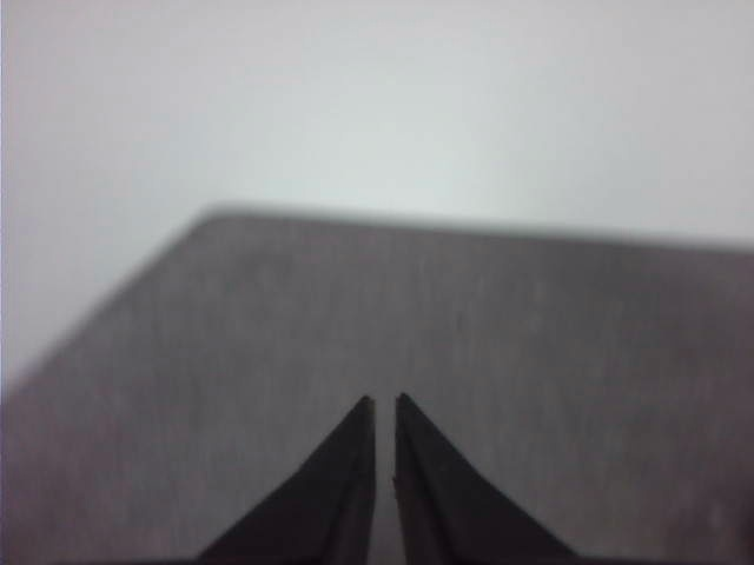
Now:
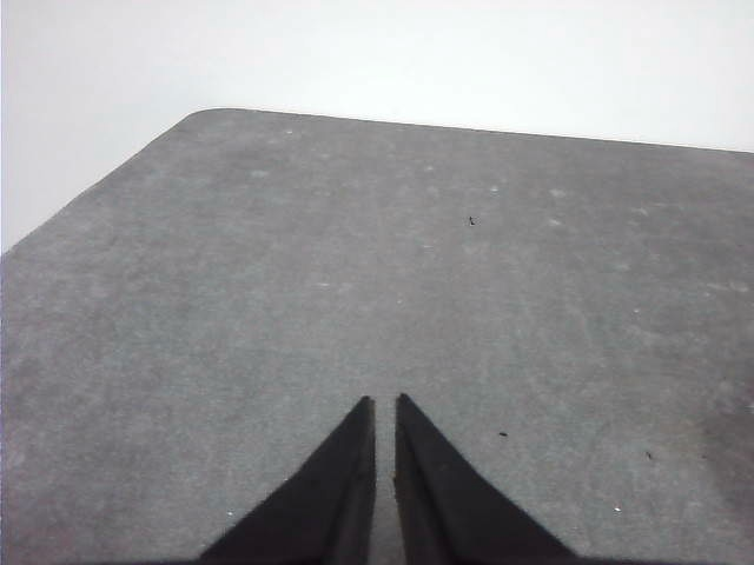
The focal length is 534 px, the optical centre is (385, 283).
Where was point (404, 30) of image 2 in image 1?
[399, 137]
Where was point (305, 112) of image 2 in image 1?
[309, 206]
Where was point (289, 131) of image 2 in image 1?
[294, 226]
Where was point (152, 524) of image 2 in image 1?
out of view
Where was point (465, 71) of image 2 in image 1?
[455, 171]
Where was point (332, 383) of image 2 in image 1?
hidden
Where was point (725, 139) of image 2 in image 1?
[697, 230]
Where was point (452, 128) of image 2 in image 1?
[444, 221]
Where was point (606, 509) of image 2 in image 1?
out of view
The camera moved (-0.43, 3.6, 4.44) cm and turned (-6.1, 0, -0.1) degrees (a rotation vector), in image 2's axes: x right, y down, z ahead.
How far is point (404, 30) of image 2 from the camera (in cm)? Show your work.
In image 1: (399, 137)
Lens distortion: small
Without the rotation = (399, 137) rotated by (6.1, 0, 0.1) degrees = (400, 74)
Shift in y = 74 - 30 = 44 px
Pixels from centre = 74 - 283 = -209 px
Depth = (focal length * move down - pixels from centre * move ahead) / shift = (534 * 3.6 - (-209) * 4.44) / 44 = (1922.4 - (-927.96)) / 44 = 2850.36 / 44 = 64.8 cm
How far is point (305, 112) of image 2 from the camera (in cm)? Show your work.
In image 1: (309, 206)
Lens distortion: small
Without the rotation = (309, 206) rotated by (6.1, 0, 0.1) degrees = (308, 147)
Shift in y = 147 - 112 = 35 px
Pixels from centre = 147 - 283 = -136 px
Depth = (focal length * move down - pixels from centre * move ahead) / shift = (534 * 3.6 - (-136) * 4.44) / 35 = (1922.4 - (-603.84)) / 35 = 2526.24 / 35 = 72.2 cm
